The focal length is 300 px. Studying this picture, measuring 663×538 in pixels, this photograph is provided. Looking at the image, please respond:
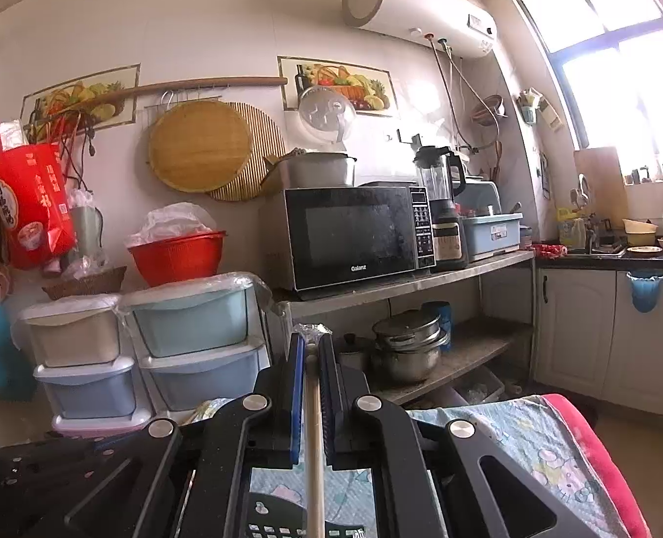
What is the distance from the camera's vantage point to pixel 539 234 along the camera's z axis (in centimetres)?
136.5

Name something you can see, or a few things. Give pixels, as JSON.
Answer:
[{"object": "long smooth pale wooden stick", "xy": [314, 462]}]

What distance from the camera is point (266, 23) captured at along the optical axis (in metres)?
1.015

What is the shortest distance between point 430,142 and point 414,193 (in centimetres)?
68.0

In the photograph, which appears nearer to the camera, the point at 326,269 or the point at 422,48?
the point at 326,269

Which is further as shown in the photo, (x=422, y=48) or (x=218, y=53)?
(x=422, y=48)

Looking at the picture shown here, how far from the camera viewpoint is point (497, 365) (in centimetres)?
126.2

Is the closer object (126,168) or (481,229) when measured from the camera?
(126,168)

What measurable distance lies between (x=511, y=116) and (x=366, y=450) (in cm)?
187.3

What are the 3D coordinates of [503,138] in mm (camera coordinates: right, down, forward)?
(1004, -745, 1420)

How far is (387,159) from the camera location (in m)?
1.274

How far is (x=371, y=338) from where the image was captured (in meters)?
1.210

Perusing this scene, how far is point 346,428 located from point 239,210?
1.027m

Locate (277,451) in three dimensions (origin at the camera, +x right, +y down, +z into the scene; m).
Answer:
(-0.013, 0.045, 0.063)

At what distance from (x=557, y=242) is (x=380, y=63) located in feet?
4.565

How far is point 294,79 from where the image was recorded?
1.090 meters

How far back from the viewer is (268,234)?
2.992 feet

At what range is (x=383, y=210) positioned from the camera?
2.771ft
